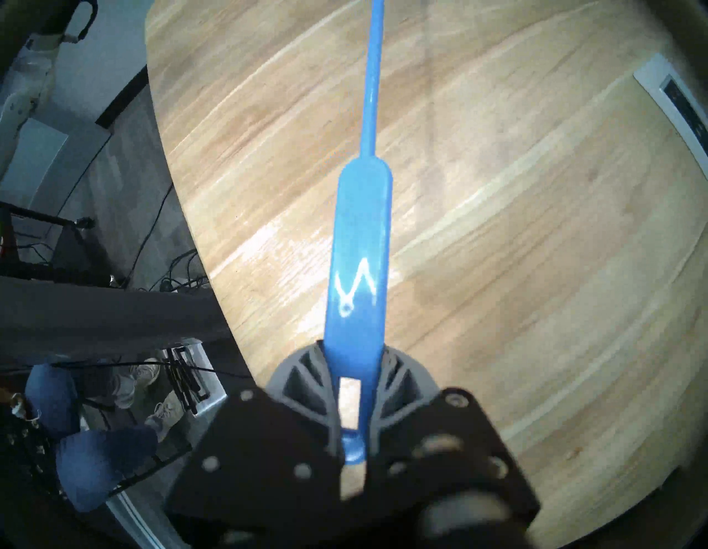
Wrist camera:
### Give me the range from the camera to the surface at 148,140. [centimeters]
About 137 centimeters.

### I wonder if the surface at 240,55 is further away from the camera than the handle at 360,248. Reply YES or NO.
YES.

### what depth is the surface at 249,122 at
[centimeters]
About 27 centimeters.

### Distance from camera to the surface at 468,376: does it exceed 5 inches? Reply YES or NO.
YES.

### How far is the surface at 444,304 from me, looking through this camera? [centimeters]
About 21 centimeters.

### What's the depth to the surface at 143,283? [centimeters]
About 126 centimeters.

